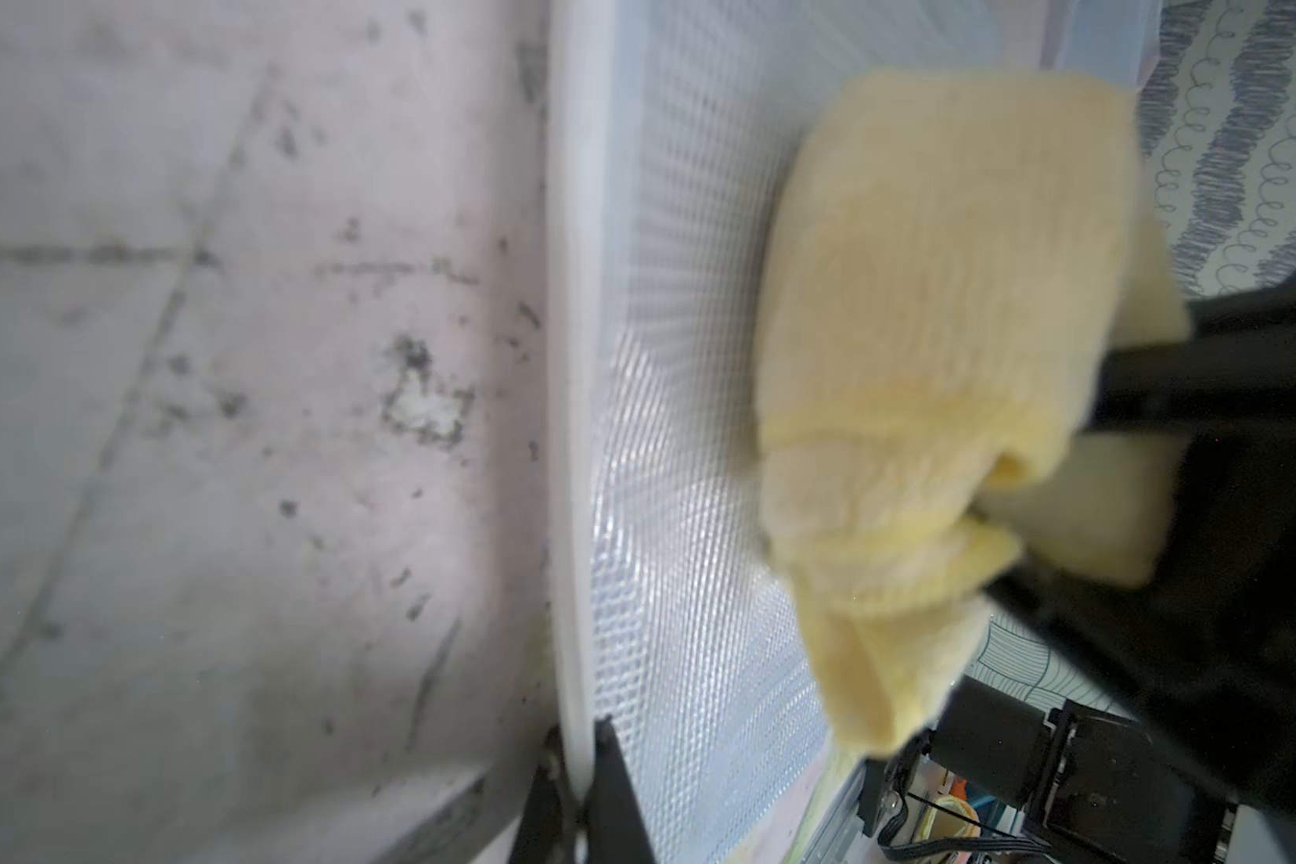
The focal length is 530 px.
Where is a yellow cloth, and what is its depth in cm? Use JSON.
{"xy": [958, 256], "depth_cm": 6.4}
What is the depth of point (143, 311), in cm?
4.1
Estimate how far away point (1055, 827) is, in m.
0.304
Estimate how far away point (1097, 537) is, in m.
0.085
